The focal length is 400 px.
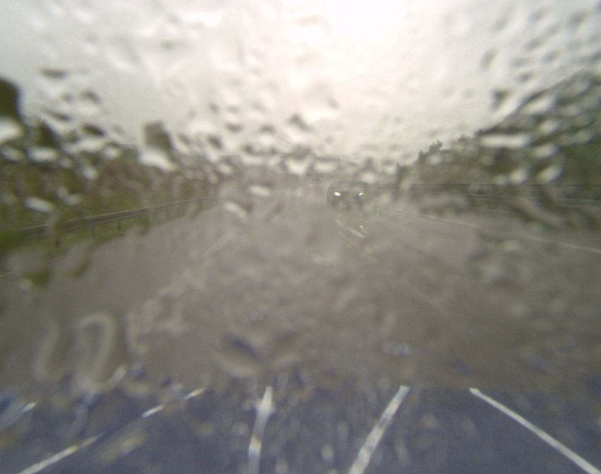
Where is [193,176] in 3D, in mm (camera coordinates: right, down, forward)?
(-15434, -8655, 54738)

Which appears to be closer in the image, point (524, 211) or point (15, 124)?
point (524, 211)

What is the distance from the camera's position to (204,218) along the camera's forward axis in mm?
19458

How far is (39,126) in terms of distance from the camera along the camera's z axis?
21206 mm

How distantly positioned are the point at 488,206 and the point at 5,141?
25.4 m

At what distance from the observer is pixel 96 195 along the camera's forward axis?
22.1 m

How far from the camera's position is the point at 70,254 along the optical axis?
9927mm

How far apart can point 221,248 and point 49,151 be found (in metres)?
17.3

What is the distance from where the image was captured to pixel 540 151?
57.8m

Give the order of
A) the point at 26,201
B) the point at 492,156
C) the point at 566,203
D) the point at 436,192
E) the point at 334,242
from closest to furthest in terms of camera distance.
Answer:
the point at 334,242, the point at 566,203, the point at 26,201, the point at 436,192, the point at 492,156

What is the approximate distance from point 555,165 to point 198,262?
58723 mm

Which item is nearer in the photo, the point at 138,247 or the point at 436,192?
the point at 138,247

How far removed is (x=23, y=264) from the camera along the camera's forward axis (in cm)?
916

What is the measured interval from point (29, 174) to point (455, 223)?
2019 centimetres

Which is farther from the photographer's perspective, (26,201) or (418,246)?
(26,201)

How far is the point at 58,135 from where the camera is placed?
74.0 feet

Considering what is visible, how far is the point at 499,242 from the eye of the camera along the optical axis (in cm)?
1030

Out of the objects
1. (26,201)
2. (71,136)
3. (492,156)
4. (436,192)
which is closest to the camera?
(26,201)

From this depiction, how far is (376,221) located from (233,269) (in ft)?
32.2

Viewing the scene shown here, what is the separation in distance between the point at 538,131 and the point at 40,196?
248ft

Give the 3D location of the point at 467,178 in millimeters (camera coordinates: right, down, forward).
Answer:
(30853, -11283, 76259)

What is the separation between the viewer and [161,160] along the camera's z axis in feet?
194

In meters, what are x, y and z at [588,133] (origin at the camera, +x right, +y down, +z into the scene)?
(35.46, -13.16, 51.03)
